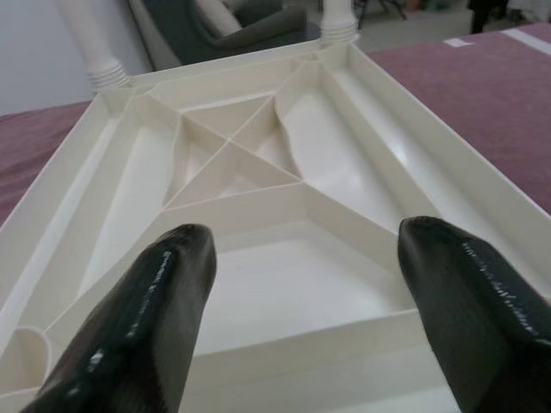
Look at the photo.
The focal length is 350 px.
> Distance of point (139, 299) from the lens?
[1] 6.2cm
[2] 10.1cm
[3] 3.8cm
1
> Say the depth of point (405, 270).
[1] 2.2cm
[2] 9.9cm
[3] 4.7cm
2
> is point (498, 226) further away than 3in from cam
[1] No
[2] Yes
2
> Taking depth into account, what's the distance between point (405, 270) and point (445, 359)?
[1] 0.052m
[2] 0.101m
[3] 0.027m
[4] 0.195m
3
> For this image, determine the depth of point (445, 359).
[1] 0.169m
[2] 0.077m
2
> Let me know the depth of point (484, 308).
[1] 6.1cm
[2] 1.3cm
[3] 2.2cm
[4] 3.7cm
1
